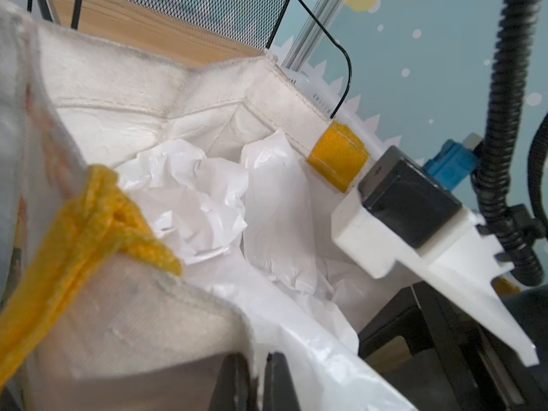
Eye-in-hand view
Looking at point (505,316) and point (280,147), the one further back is point (280,147).
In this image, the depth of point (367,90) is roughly 67.4 cm.
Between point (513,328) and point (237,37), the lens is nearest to point (513,328).
